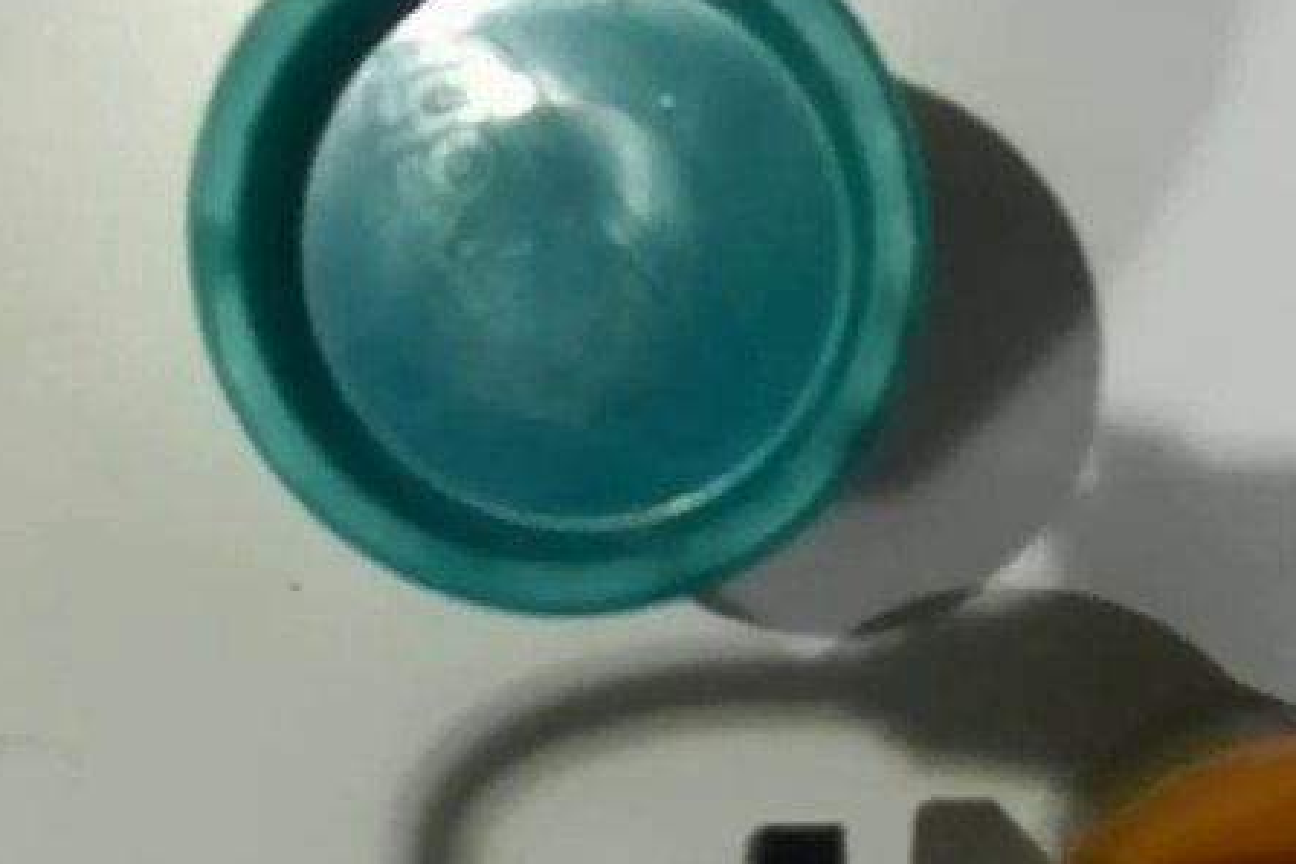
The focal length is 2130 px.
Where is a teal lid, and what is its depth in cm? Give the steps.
Position in the image: (558, 178)
Opposite edges: (192, 236), (926, 236)
Span in the image = 926 - 192 = 734 px
True span ≈ 5.0 cm
Distance from the camera = focal length · true span / span in the image = 2130 · 5.0 / 734 = 14.5 cm
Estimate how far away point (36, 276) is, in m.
0.20
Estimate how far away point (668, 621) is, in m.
0.20
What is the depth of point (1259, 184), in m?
0.19
